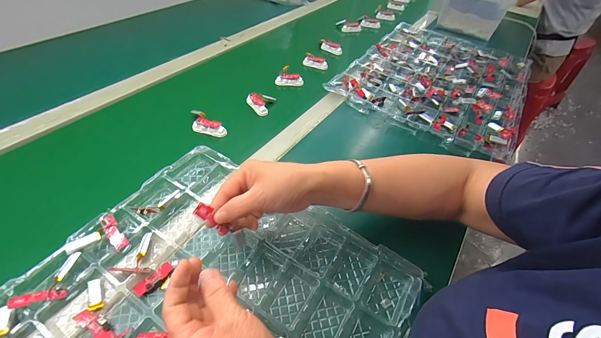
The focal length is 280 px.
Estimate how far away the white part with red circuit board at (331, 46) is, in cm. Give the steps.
Opposite edges: (320, 43), (342, 51)
Physical size ≈ 6.5 cm
Size in pixels = √((342 - 320)² + (51 - 43)²) = 23 px
Depth = focal length × physical size / size in pixels = 280 × 6.5 / 23 = 79.1 cm
